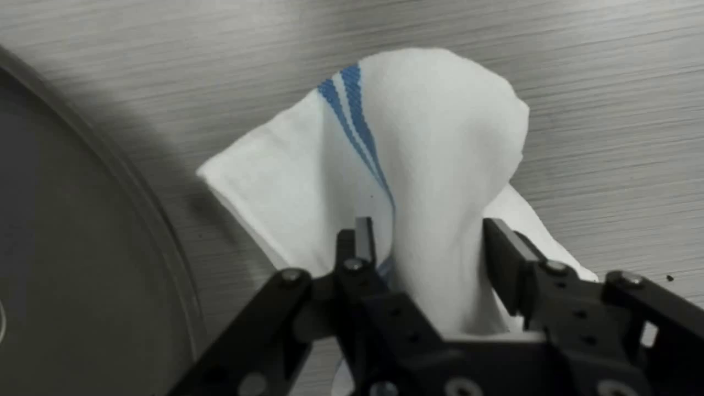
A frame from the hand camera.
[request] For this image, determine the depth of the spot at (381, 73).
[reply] It's about 0.149m away.
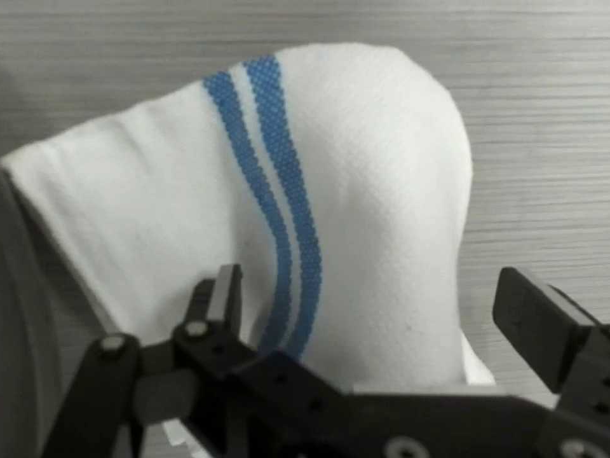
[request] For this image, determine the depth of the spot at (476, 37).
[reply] It's about 0.172m away.
